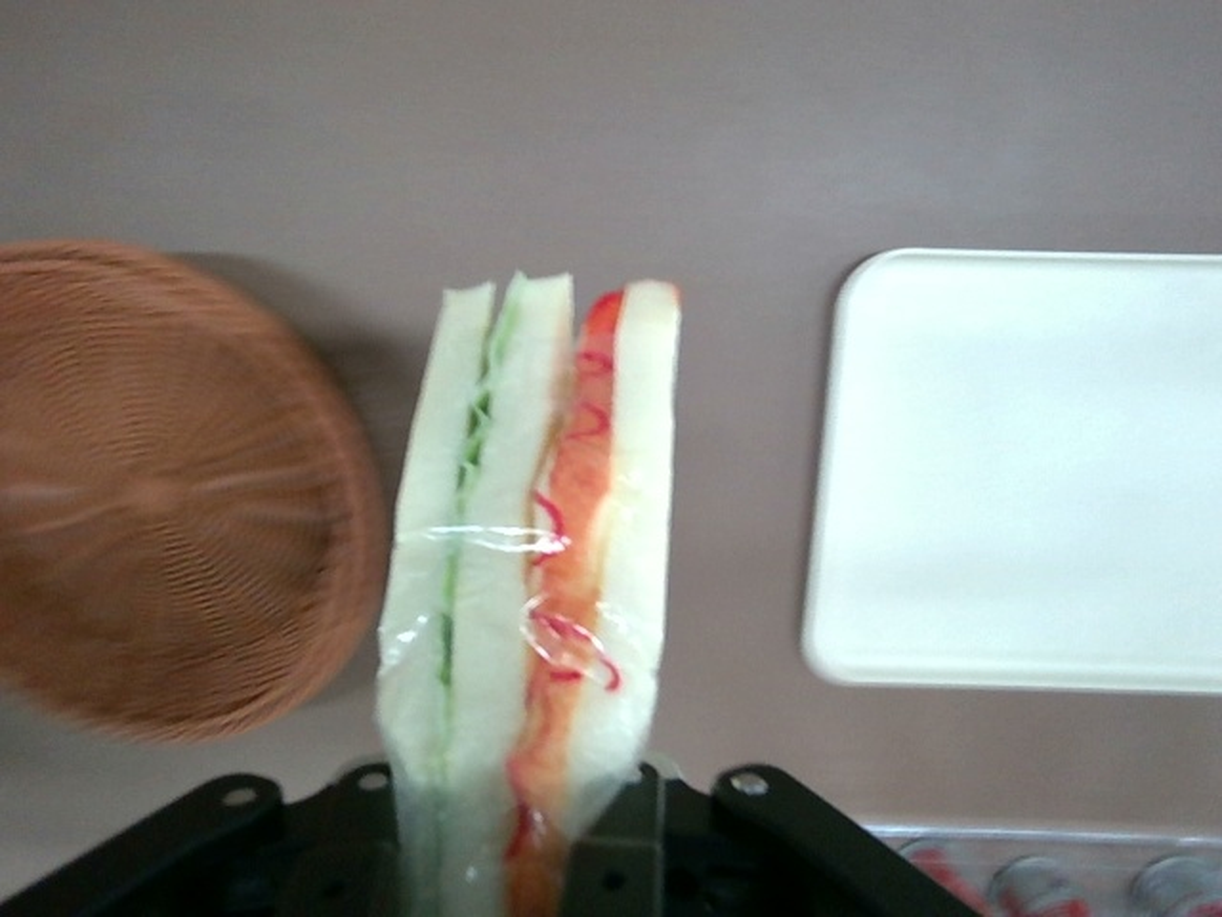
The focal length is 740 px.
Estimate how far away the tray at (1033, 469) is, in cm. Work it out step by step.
Real span ≈ 27.0 cm
Edges: (1011, 687), (1022, 252)
Span in pixels = √((1022 - 1011)² + (687 - 252)²) = 435 px
Depth = focal length × real span / span in pixels = 740 × 27.0 / 435 = 45.9 cm
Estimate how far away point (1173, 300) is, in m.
0.404
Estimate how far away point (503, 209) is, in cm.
40.5
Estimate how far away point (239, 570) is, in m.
0.456
